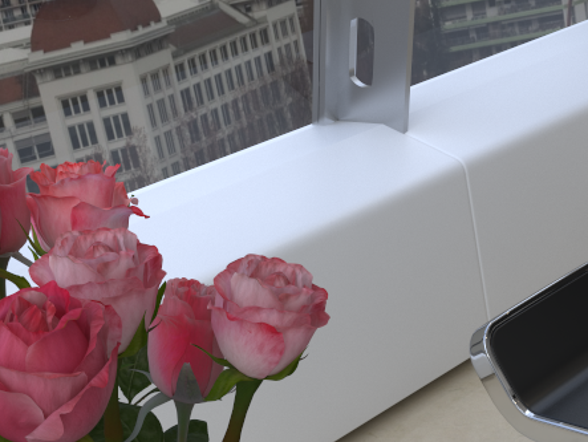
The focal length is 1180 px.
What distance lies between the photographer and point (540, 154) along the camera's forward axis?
359cm

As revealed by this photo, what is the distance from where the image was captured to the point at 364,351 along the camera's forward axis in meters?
3.19

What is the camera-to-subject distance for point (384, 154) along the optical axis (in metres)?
3.39

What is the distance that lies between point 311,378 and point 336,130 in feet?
2.83

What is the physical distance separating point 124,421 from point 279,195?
2542 millimetres

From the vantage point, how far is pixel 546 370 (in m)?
1.73

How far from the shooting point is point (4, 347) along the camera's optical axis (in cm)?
46

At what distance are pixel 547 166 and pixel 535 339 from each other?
195cm

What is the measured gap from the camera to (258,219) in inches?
121

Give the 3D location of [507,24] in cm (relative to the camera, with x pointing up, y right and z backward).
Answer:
(71, 77, -420)

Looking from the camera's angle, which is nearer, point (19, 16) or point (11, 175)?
point (11, 175)

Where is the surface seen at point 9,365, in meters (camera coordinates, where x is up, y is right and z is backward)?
(-0.06, -0.11, -0.46)

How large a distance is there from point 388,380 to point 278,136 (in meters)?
0.84

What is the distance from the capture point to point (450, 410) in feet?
10.9

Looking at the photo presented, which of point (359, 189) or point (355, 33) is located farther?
point (355, 33)

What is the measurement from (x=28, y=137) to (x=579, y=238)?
179 cm

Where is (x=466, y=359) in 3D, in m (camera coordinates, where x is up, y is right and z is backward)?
(-0.41, 0.51, -3.47)

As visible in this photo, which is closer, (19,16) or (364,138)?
(19,16)

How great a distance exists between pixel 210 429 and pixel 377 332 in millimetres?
581

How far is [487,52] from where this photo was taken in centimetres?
418

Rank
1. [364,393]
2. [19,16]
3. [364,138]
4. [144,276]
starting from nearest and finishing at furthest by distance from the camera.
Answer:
[144,276]
[19,16]
[364,393]
[364,138]

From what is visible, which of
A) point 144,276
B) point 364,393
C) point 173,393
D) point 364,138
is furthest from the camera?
point 364,138

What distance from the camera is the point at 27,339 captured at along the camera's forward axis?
460 mm
